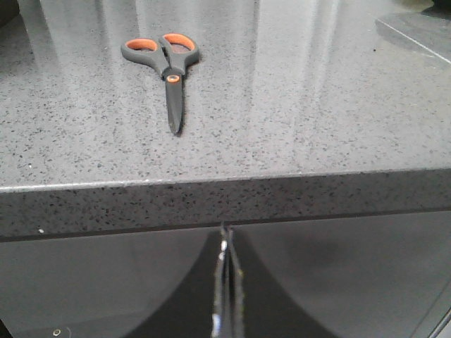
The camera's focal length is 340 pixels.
What advance is still needed to bring the fingertips level with the scissors at 148,52? No need to be exact. Answer in a sentence.
The forward distance from the fingertips along the gripper's pointing direction to the scissors at 148,52 is 27 centimetres.
how much do we shift the wrist sideways to center the fingers on the scissors at 148,52
No need to be exact. Answer in a sentence.
The off-center distance of the scissors at 148,52 from the gripper centerline is 8 centimetres left.
What vertical offset, in the gripper frame, lies between the scissors at 148,52 and the gripper's approach axis? No need to be exact. Answer in a sentence.
To bring the jaws onto the scissors at 148,52 vertically in the wrist view, the gripper should travel 5 centimetres up.
